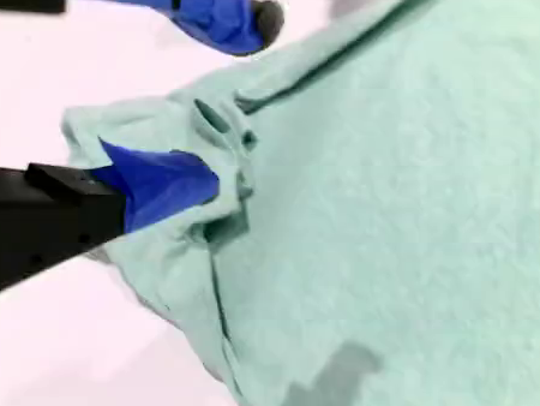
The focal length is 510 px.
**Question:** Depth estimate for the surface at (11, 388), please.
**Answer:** About 229 mm

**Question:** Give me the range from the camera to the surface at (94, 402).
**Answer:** About 211 mm

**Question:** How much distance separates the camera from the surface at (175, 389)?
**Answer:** About 198 mm

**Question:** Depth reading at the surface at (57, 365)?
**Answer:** About 224 mm

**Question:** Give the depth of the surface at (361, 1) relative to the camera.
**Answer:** About 253 mm

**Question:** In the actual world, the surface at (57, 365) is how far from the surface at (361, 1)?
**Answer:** About 231 mm

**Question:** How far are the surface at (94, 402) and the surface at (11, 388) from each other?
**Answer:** About 46 mm

